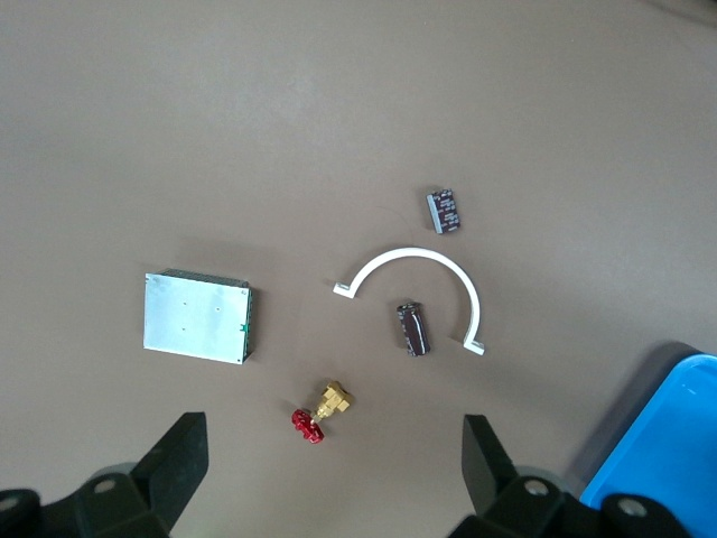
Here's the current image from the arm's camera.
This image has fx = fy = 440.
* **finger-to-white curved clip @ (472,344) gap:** 39.0cm
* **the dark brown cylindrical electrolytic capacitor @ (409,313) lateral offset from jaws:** Right 6.7cm
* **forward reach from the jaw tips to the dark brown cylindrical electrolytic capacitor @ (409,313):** 36.0cm
